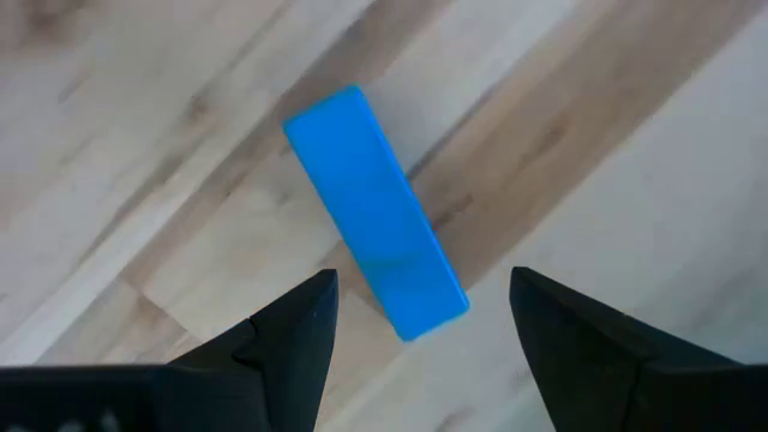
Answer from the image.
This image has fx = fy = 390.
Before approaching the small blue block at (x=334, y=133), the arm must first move 1.0 in to the left and 1.5 in up.
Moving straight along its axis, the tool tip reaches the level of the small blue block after 0.6 in.
